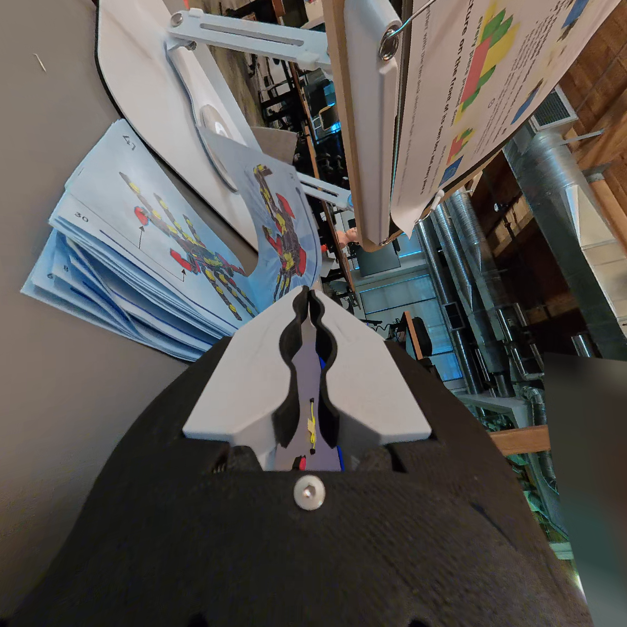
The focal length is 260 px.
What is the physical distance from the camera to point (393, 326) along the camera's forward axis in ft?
6.585

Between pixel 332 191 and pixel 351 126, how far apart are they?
0.424 ft

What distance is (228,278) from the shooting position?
195 mm

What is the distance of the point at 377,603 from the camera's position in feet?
0.125

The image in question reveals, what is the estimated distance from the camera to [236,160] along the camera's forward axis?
17.7cm

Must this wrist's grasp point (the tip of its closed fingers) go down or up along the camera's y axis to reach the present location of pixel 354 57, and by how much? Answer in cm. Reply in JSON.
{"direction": "up", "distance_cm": 10.9}

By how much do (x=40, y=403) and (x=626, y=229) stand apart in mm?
4110

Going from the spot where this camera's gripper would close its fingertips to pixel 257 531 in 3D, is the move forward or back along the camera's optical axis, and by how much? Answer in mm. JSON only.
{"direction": "back", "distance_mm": 107}

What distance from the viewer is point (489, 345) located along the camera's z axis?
4.908 m

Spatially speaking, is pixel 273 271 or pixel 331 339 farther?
pixel 273 271

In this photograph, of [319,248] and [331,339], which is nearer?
[331,339]

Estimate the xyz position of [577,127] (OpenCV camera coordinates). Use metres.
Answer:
(2.844, -2.002, 2.837)

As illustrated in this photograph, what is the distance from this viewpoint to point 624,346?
2000 millimetres

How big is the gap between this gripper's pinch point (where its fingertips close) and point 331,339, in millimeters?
61

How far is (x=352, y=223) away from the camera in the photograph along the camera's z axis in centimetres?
410.7

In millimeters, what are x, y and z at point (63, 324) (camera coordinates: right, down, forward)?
(-89, 4, 93)

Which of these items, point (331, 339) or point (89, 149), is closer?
point (331, 339)

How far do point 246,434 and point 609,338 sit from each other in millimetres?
3157

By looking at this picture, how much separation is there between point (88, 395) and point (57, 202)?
0.244 ft

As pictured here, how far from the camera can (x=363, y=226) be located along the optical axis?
0.934ft

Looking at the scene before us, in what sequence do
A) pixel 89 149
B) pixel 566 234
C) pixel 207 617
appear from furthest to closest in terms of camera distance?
pixel 566 234, pixel 89 149, pixel 207 617

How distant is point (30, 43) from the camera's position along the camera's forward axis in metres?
0.105

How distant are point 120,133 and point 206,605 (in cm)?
19.1

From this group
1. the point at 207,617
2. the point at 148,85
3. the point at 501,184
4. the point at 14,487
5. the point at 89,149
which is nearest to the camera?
the point at 207,617

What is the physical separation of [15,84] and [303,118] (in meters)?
4.570

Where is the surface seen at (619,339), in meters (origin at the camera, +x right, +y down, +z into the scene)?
(2.361, 0.198, 2.029)

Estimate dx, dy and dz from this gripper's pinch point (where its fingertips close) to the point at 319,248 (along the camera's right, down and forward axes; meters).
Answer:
(0.004, -0.025, 0.005)
